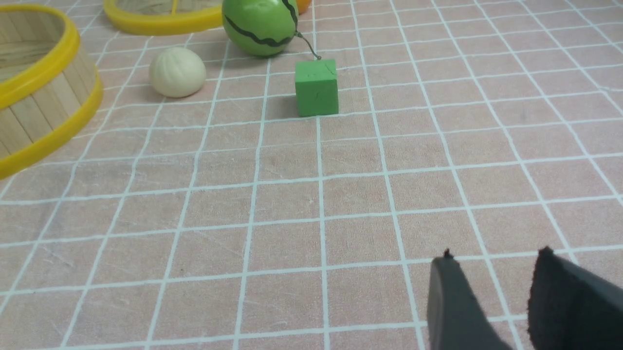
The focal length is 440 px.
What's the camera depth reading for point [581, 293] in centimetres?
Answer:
9.0 cm
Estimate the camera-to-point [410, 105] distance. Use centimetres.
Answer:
37.6 cm
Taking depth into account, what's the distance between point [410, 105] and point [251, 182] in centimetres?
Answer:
15.3 cm
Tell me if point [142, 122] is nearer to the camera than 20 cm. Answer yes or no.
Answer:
No
